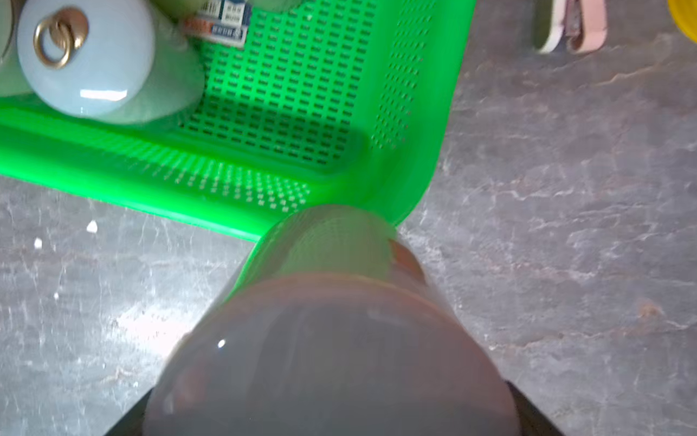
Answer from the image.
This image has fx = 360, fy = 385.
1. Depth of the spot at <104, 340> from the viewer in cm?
29.8
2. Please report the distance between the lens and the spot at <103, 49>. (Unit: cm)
19.3
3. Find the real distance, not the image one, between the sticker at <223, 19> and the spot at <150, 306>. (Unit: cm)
22.6
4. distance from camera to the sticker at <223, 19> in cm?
27.8
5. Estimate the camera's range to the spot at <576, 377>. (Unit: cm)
31.5
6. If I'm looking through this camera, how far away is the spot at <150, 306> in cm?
29.7
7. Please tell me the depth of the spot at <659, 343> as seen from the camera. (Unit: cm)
31.4
